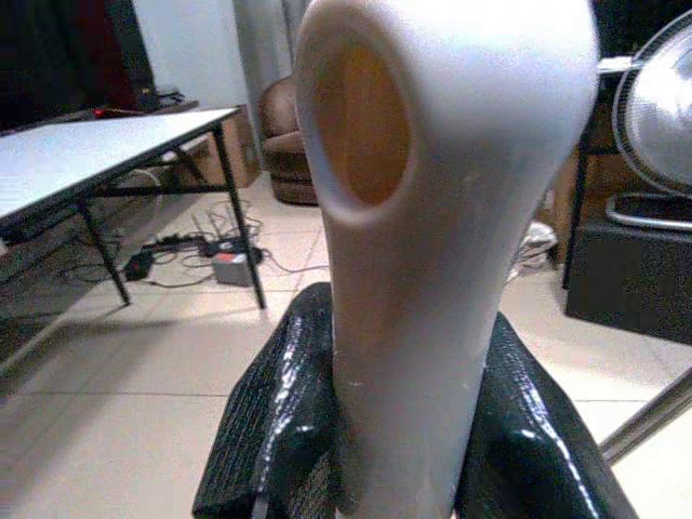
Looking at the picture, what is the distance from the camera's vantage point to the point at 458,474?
0.066 meters

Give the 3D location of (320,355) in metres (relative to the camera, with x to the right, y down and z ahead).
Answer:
(-0.004, 0.014, 0.063)

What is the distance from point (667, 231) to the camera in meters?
0.989

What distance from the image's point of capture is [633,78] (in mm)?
989

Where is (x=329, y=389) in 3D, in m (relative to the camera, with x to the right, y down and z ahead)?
(-0.003, 0.018, 0.061)

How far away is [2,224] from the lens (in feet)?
1.958

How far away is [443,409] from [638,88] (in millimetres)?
1187

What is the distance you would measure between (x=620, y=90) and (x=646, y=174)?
201 mm

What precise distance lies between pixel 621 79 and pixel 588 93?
46.66 inches

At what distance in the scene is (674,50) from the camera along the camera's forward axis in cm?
94.4

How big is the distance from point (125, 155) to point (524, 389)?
91.9 cm

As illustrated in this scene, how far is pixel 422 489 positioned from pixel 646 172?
3.831ft

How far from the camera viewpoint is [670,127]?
37.51 inches

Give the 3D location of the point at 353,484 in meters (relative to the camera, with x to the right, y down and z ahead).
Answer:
(0.001, 0.034, 0.066)

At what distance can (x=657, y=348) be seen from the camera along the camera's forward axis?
1040 millimetres

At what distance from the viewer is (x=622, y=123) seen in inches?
39.30

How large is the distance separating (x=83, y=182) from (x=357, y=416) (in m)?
0.804

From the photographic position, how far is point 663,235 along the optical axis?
98.5cm
